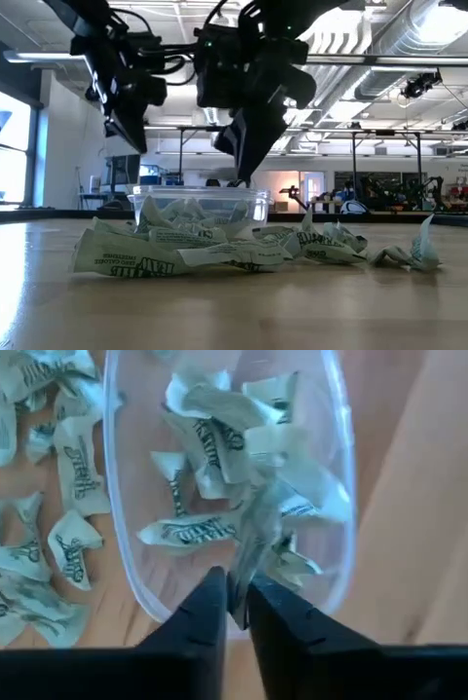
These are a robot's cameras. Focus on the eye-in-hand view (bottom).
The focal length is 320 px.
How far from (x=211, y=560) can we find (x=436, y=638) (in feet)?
0.385

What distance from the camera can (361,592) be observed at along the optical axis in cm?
16.5

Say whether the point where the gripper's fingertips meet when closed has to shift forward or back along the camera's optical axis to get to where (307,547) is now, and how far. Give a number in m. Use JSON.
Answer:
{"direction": "forward", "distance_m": 0.054}

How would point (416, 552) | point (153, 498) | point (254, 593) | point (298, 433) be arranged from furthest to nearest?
point (153, 498) → point (416, 552) → point (298, 433) → point (254, 593)

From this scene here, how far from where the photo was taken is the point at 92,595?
0.188 metres

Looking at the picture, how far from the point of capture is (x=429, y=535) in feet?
0.526

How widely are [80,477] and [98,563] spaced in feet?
0.174

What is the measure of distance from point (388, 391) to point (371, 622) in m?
0.116

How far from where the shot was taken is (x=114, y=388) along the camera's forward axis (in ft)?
0.597

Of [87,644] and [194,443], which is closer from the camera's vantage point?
[194,443]

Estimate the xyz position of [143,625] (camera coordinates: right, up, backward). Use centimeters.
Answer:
(-5.4, -6.0, -18.3)

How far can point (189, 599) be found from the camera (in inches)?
3.14

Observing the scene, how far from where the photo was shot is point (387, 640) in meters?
0.164

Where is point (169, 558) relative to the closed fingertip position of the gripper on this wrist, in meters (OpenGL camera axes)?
(-0.039, -0.001, -0.071)

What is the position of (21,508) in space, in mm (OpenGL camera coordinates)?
(-136, 10, -189)

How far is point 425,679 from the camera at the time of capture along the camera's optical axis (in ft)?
0.124

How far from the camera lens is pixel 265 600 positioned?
81mm

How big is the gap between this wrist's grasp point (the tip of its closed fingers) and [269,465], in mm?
55

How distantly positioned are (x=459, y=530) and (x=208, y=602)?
140 mm

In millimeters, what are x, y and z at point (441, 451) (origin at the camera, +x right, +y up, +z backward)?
(99, 35, -159)

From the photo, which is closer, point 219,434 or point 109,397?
point 219,434

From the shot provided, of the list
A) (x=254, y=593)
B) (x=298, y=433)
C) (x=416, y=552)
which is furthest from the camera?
(x=416, y=552)

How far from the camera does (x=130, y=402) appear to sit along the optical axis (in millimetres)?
183

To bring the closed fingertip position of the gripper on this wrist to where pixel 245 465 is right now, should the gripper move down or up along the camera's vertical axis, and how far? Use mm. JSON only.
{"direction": "up", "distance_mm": 49}

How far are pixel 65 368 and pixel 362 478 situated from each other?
0.576ft
